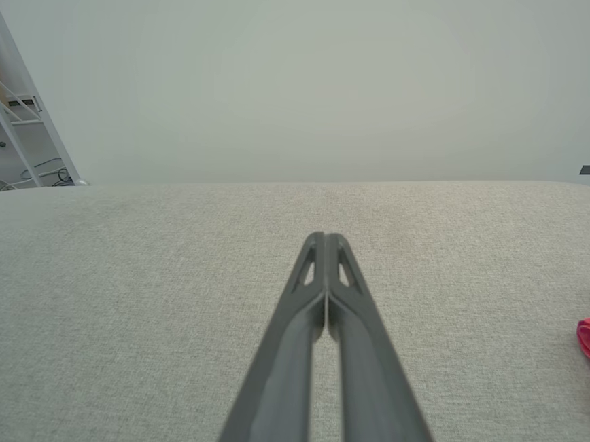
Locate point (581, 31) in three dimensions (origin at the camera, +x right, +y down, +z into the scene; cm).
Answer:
(45.4, -30.1, 48.0)

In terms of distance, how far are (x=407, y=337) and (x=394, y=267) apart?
0.077 meters

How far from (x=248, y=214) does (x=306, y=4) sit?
380 millimetres

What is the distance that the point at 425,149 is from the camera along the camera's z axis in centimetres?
64.6

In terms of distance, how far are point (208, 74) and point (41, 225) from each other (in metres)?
0.386

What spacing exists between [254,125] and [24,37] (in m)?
0.499

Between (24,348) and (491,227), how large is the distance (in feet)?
1.517

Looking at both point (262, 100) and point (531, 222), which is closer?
point (531, 222)

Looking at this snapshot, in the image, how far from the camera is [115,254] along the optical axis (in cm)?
37.5

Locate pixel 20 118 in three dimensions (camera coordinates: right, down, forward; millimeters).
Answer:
(-2001, -748, 2446)

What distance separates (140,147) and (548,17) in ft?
2.703

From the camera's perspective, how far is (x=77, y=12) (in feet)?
2.041

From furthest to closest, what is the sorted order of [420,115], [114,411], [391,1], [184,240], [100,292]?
1. [420,115]
2. [391,1]
3. [184,240]
4. [100,292]
5. [114,411]

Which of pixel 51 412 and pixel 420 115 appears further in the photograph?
pixel 420 115

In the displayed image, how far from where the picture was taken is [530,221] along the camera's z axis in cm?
36.4

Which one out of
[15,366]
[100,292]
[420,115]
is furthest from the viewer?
[420,115]

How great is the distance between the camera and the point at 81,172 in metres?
0.865

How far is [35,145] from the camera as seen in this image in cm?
196.8

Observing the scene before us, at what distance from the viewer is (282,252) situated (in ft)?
1.148

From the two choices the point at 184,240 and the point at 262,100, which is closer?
the point at 184,240

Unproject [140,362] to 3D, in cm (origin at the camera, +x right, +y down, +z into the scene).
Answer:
(-11.9, 10.9, 26.4)

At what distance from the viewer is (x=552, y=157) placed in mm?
606

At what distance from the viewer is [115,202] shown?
488mm
